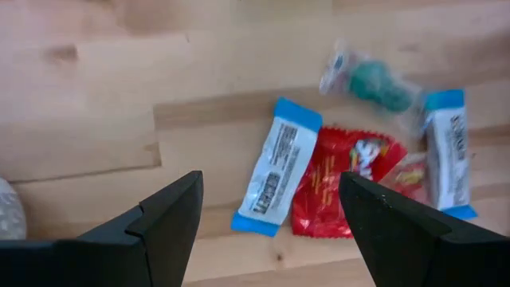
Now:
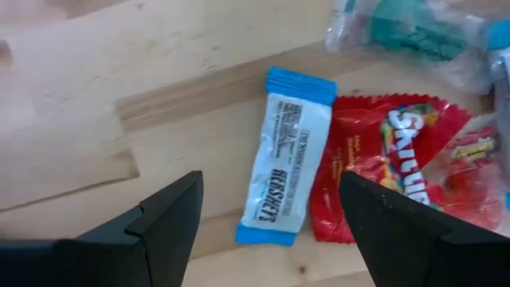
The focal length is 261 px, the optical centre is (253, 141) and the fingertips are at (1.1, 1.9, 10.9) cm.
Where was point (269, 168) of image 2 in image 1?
[267, 172]
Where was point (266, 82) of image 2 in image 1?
[274, 108]
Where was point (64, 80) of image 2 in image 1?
[115, 83]
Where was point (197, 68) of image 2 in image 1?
[222, 89]
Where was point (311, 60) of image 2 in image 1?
[307, 97]
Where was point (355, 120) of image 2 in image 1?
[333, 145]
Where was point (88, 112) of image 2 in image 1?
[129, 110]
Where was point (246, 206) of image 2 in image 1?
[244, 199]
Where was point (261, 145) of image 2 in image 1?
[262, 154]
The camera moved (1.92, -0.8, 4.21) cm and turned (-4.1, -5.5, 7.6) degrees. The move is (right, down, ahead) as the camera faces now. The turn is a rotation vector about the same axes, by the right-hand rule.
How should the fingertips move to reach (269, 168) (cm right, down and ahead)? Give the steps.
Same point in image 1: (267, 172)
Lens distortion: small
With the camera's turn undone = (267, 172) rotated by (4.1, 5.5, -7.6) degrees = (295, 150)
Shift in x = 295 - 269 = 26 px
Pixels from centre = 295 - 253 = 42 px
Depth = (focal length * move right - pixels from centre * move ahead) / shift = (261 * 1.92 - 42 * 4.21) / 26 = (501.12 - 176.82) / 26 = 324.3 / 26 = 12.5 cm
Right of the camera = (x - centre x) * depth / focal length = (269 - 253) * 12.5 / 261 = 0.8 cm
Down from the camera = (y - centre y) * depth / focal length = (168 - 141) * 12.5 / 261 = 1.3 cm
Offset = (right, down, depth) - fingertips = (0.8, 1.3, 12.5) - (1.1, 1.9, 10.9) = (-0.3, -0.6, 1.6) cm
Between the fingers? no
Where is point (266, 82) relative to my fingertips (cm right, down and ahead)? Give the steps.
Same point in image 1: (274, 108)
Lens distortion: small
With the camera's turn undone = (274, 108) rotated by (4.1, 5.5, -7.6) degrees = (294, 84)
Shift in x = 294 - 266 = 28 px
Pixels from centre = 294 - 253 = 41 px
Depth = (focal length * move right - pixels from centre * move ahead) / shift = (261 * 1.92 - 41 * 4.21) / 28 = (501.12 - 172.61) / 28 = 328.51 / 28 = 11.7 cm
Right of the camera = (x - centre x) * depth / focal length = (266 - 253) * 11.7 / 261 = 0.6 cm
Down from the camera = (y - centre y) * depth / focal length = (82 - 141) * 11.7 / 261 = -2.6 cm
Offset = (right, down, depth) - fingertips = (0.6, -2.6, 11.7) - (1.1, 1.9, 10.9) = (-0.5, -4.5, 0.8) cm
Between the fingers? no
